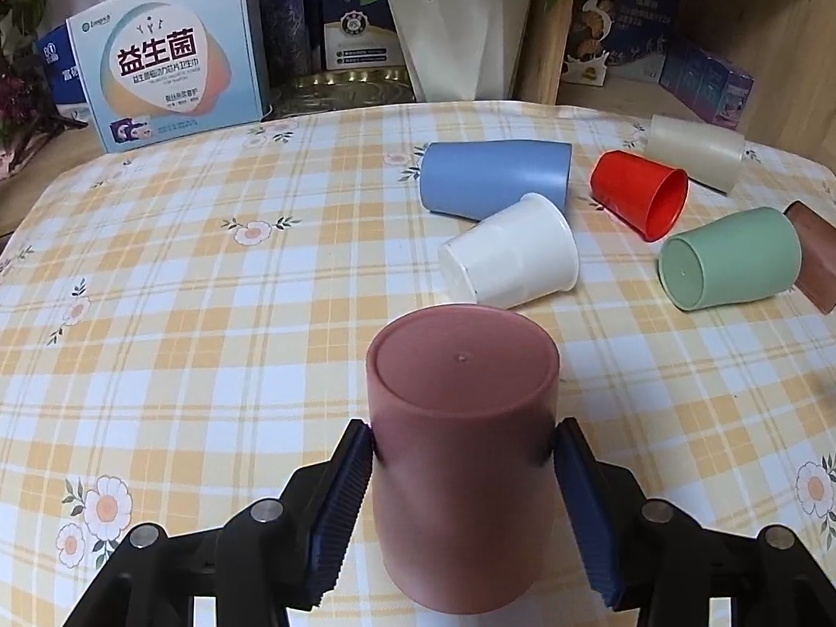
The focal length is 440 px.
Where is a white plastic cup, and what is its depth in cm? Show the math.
Pixel: (520, 255)
Endpoints: (495, 214), (522, 303)
Size in pixels = √((522 − 495)² + (303 − 214)²) = 93 px
Real size ≈ 5.4 cm
Distance = focal length × real size ÷ size in pixels = 440 × 5.4 ÷ 93 = 25.5 cm
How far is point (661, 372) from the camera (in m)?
0.25
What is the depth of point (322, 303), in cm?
26.6
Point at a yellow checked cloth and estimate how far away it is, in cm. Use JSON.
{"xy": [165, 338], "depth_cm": 23.8}
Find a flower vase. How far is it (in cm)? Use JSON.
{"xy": [462, 40], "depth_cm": 39.7}
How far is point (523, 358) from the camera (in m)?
0.12
